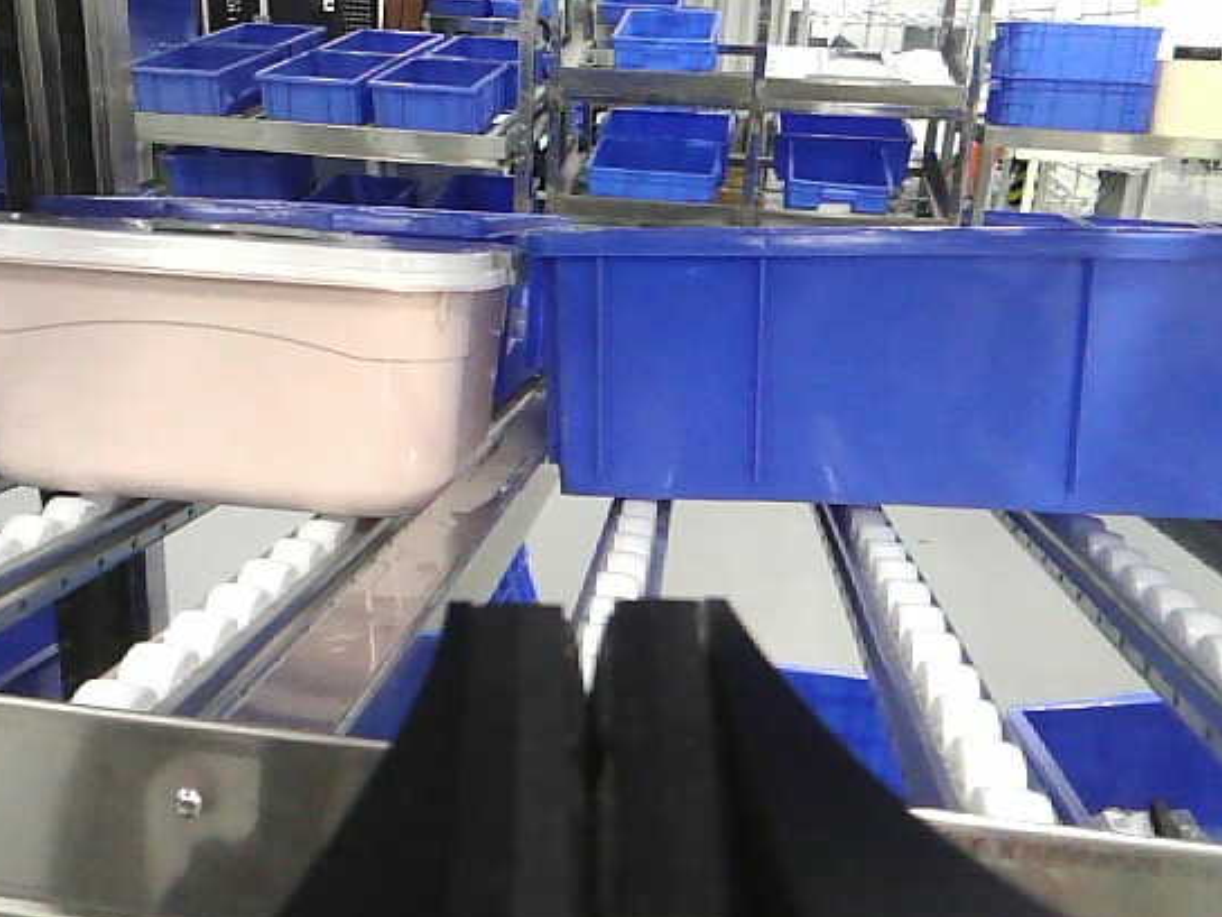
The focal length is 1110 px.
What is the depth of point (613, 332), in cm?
68.7
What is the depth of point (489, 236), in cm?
70.5
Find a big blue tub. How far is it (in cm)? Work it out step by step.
Pixel: (904, 368)
Opposite edges: (911, 229), (911, 503)
Span in pixels = 503 - 229 = 274 px
True span: about 17.3 cm
Distance = focal length * true span / span in pixels = 1110 * 17.3 / 274 = 70.1 cm
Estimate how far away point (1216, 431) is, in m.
0.654
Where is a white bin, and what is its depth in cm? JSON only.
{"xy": [223, 368], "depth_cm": 59.8}
